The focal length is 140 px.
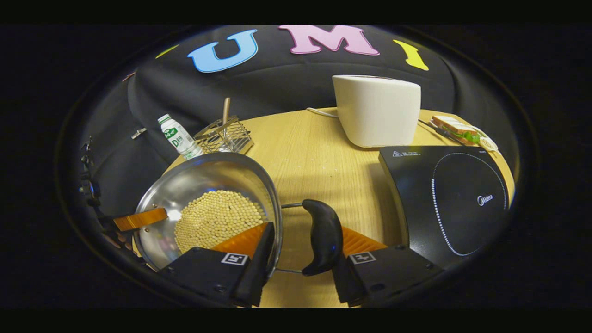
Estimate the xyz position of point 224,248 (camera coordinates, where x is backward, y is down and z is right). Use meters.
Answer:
(-0.081, 0.061, -0.055)

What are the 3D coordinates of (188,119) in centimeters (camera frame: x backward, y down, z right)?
(-51.4, -37.4, -61.1)

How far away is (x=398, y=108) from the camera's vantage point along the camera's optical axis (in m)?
0.144

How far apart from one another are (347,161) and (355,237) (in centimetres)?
16.6

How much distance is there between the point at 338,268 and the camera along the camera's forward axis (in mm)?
69

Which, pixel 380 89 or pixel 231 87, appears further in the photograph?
pixel 231 87

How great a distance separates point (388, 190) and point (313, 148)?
173 mm

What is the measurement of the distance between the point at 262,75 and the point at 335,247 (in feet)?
2.095

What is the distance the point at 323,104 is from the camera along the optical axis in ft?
1.736

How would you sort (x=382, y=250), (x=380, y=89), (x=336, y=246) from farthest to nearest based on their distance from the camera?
(x=380, y=89) → (x=336, y=246) → (x=382, y=250)

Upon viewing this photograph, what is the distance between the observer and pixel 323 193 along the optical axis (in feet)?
0.651

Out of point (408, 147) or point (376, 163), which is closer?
point (408, 147)

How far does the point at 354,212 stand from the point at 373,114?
0.573ft

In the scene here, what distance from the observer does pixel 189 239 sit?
0.155 m

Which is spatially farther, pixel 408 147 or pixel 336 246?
pixel 408 147

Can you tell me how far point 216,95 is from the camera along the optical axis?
451 millimetres

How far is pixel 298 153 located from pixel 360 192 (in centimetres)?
15.0

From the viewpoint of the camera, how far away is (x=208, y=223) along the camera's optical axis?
180 mm

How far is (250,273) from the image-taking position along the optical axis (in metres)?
0.056

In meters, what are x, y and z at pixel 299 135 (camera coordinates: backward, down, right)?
(-0.326, -0.116, 0.009)

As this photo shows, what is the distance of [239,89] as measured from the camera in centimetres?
44.6

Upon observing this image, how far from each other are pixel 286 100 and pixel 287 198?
519mm

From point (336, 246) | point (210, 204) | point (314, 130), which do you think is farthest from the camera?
point (314, 130)
